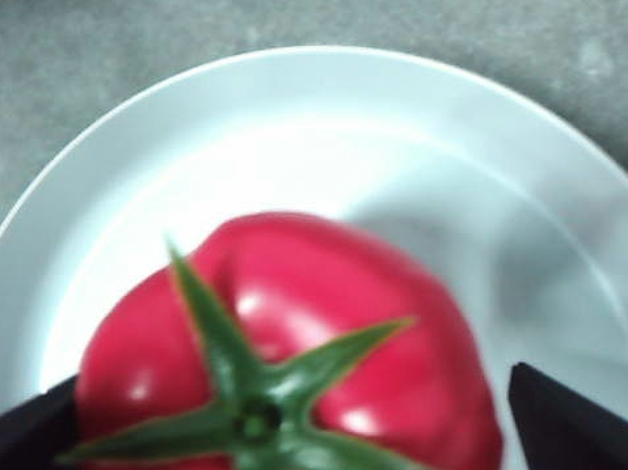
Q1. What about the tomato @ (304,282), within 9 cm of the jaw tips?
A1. yes

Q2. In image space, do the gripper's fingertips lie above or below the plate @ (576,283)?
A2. below

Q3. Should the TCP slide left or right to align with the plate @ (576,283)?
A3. right

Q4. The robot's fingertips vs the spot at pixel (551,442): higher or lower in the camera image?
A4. higher

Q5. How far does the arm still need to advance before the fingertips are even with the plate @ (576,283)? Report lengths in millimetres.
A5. 20 mm

